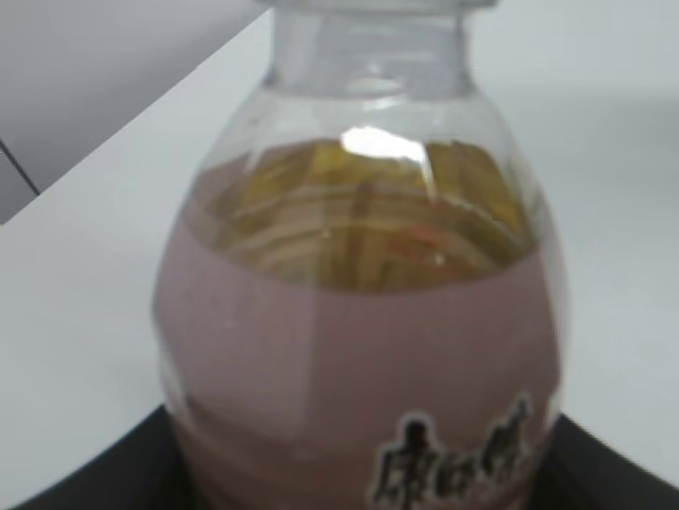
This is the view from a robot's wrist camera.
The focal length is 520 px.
the spot at (566,139) observed depth: 37.2 centimeters
the spot at (32,54) observed depth: 49.0 centimeters
the spot at (107,94) observed depth: 56.6 centimeters
the spot at (56,244) observed depth: 37.6 centimeters
the spot at (163,181) observed depth: 41.6 centimeters
the spot at (21,449) observed depth: 24.9 centimeters
the spot at (96,38) camera range: 54.1 centimeters
3D distance between the spot at (107,94) and the spot at (96,38): 5.6 centimeters
